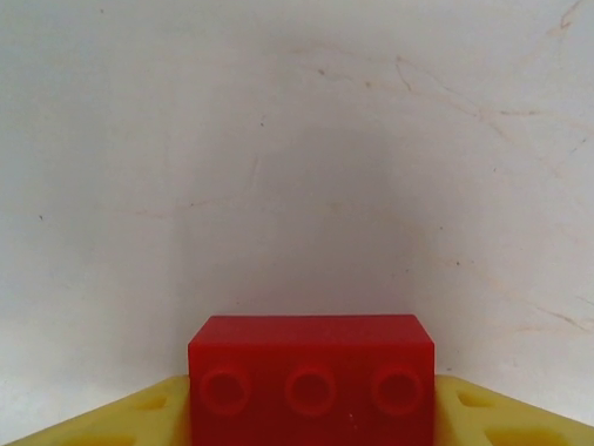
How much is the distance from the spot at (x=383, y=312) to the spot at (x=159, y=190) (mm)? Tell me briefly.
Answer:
Going straight from the spot at (x=383, y=312) to the spot at (x=159, y=190) covers 58 mm.
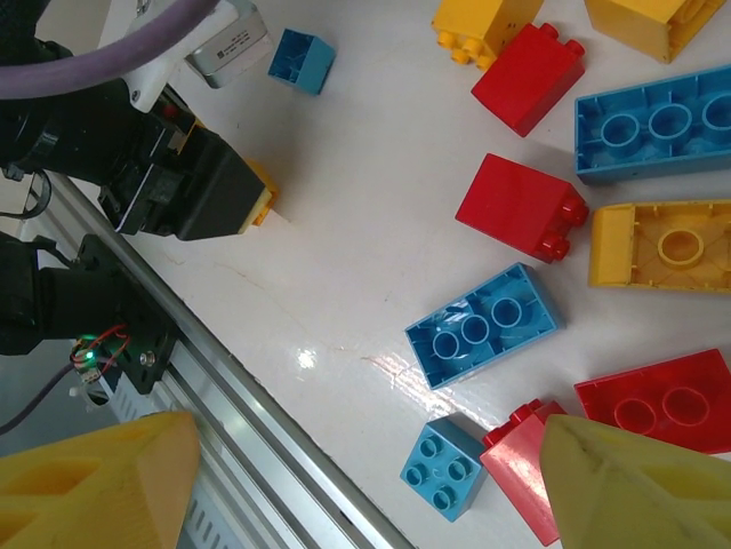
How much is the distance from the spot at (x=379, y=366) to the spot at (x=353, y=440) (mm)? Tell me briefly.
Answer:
Going straight from the spot at (x=379, y=366) to the spot at (x=353, y=440) covers 47 mm.
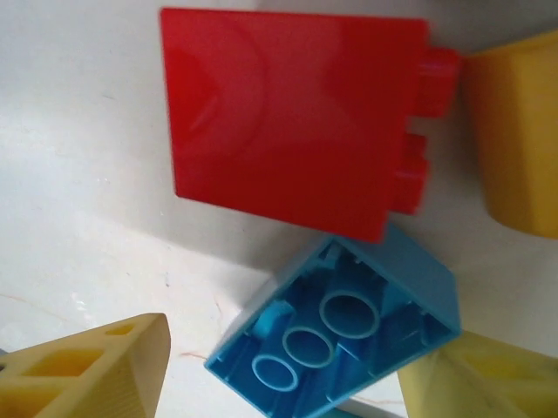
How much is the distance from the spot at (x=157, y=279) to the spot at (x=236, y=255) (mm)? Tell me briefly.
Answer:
Going straight from the spot at (x=157, y=279) to the spot at (x=236, y=255) covers 39 mm.
